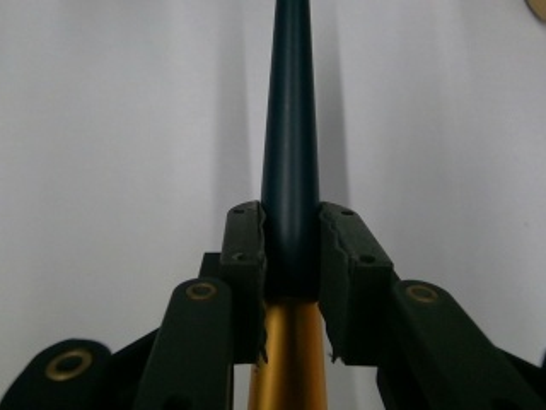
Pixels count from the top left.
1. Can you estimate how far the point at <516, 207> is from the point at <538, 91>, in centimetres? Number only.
5.3
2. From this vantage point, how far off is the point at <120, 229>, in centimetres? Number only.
14.7
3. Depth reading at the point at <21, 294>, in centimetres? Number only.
14.0
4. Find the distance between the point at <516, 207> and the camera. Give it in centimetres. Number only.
15.8
